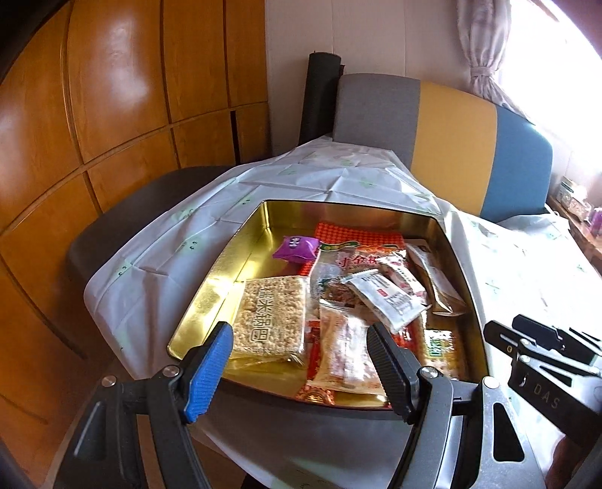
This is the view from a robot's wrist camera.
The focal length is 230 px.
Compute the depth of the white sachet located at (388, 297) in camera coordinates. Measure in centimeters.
roughly 20.1 centimeters
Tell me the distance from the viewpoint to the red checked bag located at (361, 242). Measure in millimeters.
roughly 326 millimeters
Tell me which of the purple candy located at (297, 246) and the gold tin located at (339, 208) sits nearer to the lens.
the purple candy
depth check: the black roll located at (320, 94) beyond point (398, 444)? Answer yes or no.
yes
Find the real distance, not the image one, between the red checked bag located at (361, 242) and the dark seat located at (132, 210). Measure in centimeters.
roughly 58.1 centimeters
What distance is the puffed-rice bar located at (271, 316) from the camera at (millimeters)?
roughly 219 millimeters
